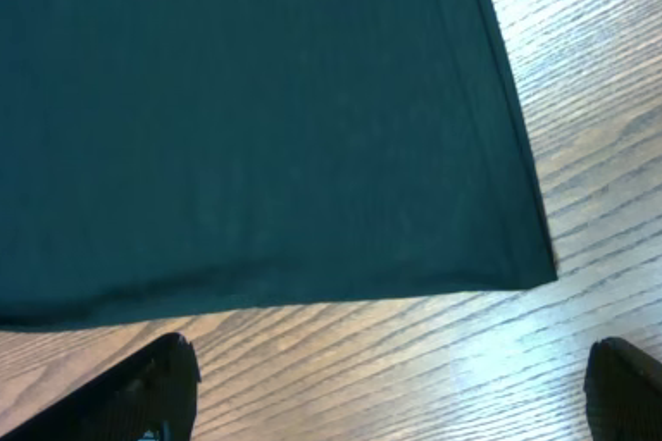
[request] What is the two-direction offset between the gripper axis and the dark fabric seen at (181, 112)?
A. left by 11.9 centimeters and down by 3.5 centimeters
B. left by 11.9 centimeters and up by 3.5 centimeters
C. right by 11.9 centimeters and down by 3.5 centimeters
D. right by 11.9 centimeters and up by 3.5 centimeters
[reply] A
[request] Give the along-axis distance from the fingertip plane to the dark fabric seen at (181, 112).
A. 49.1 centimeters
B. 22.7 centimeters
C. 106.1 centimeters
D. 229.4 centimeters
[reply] B
